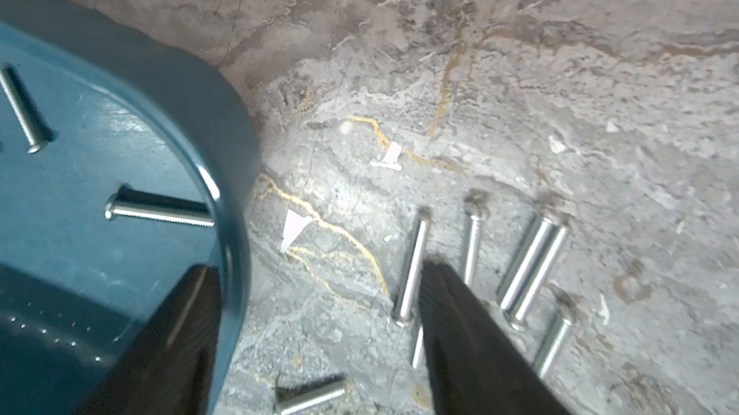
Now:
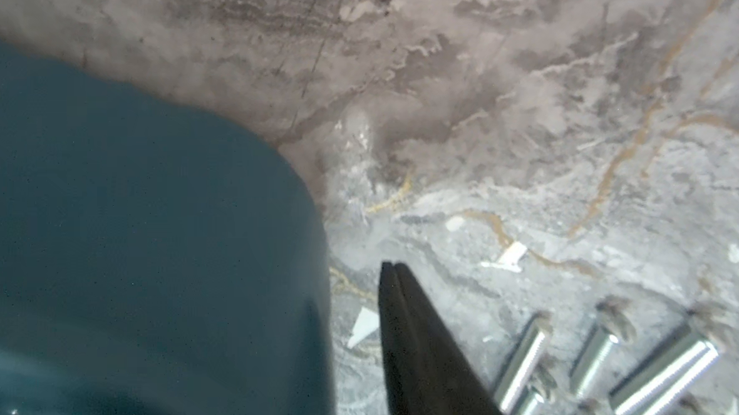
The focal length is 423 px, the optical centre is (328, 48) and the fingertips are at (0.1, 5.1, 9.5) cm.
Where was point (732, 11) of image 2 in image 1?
out of view
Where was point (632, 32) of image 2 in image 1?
out of view
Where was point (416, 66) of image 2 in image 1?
[303, 3]
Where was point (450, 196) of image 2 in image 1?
[339, 104]
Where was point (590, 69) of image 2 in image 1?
[414, 0]
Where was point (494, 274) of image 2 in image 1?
[382, 172]
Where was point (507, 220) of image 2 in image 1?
[383, 123]
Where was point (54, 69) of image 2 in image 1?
[75, 14]
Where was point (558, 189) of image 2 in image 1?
[413, 94]
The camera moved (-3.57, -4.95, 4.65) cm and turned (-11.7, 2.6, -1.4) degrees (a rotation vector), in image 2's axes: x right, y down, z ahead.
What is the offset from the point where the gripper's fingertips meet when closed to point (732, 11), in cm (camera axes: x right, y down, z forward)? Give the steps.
Match in image 1: out of view, so can't triangulate
Depth ≈ 9.0 cm
Right of the camera = (x - centre x) * depth / focal length = (732 - 328) * 9.0 / 423 = 8.6 cm
Down from the camera = (y - centre y) * depth / focal length = (11 - 48) * 9.0 / 423 = -0.8 cm
Offset = (right, down, depth) - fingertips = (8.6, -0.8, 9.0) - (0.1, 5.1, 9.5) = (8.5, -5.9, -0.5) cm
Between the fingers? no
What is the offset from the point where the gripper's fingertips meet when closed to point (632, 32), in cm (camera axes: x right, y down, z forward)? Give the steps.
Match in image 1: out of view, so can't triangulate
Depth ≈ 9.3 cm
Right of the camera = (x - centre x) * depth / focal length = (632 - 328) * 9.3 / 423 = 6.7 cm
Down from the camera = (y - centre y) * depth / focal length = (32 - 48) * 9.3 / 423 = -0.4 cm
Offset = (right, down, depth) - fingertips = (6.7, -0.4, 9.3) - (0.1, 5.1, 9.5) = (6.6, -5.5, -0.2) cm
Between the fingers? no
